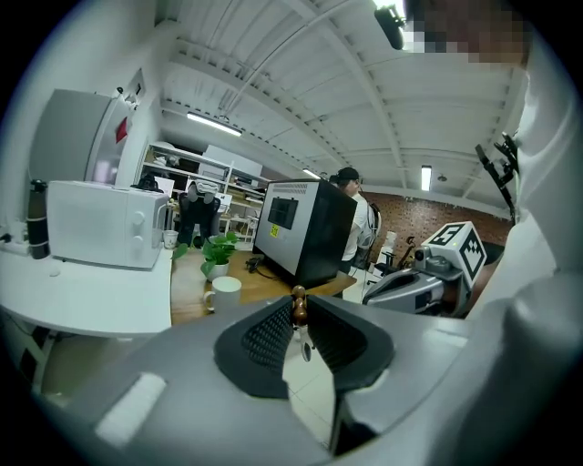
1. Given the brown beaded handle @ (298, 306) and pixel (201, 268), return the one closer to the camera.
The brown beaded handle @ (298, 306).
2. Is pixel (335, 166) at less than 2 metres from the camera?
No.
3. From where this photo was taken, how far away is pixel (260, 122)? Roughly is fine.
2.6 metres.
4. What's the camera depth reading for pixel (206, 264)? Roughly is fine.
0.4 metres.
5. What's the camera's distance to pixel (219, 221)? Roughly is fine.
1.8 metres.
